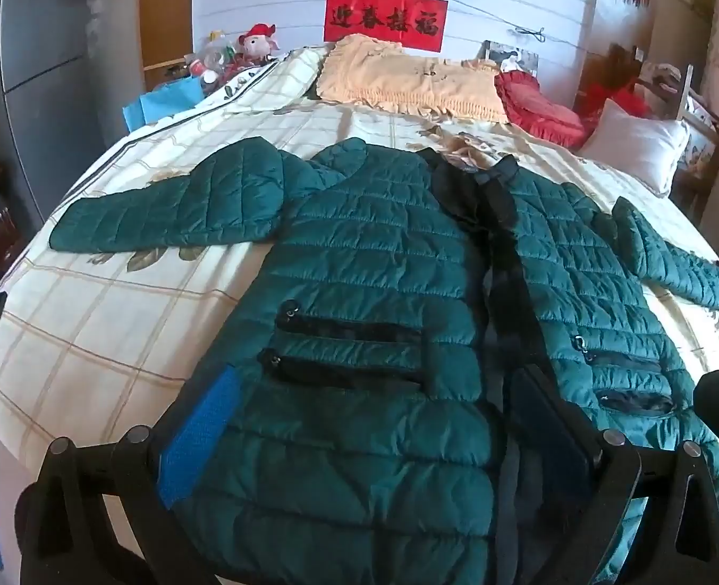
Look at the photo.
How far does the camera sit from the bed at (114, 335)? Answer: Maybe 0.255 meters.
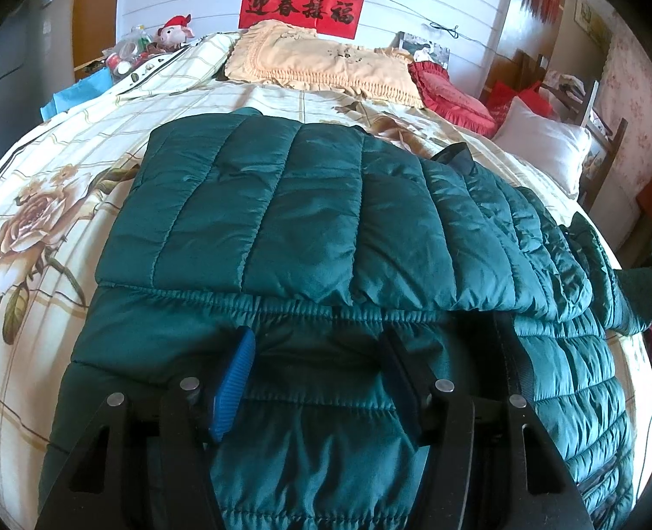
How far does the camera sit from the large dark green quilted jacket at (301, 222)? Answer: Maybe 0.127 meters.
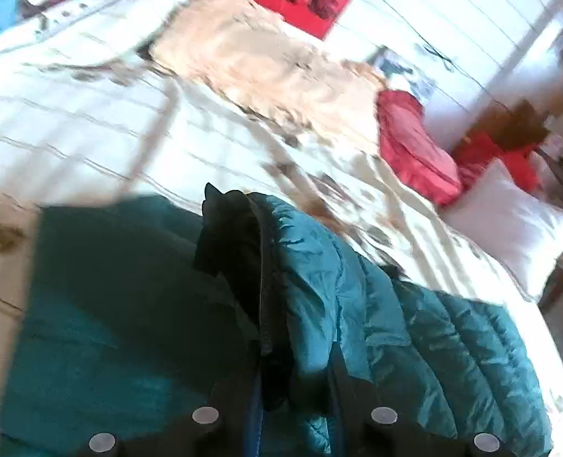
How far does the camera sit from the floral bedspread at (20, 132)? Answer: Maybe 0.317 meters.
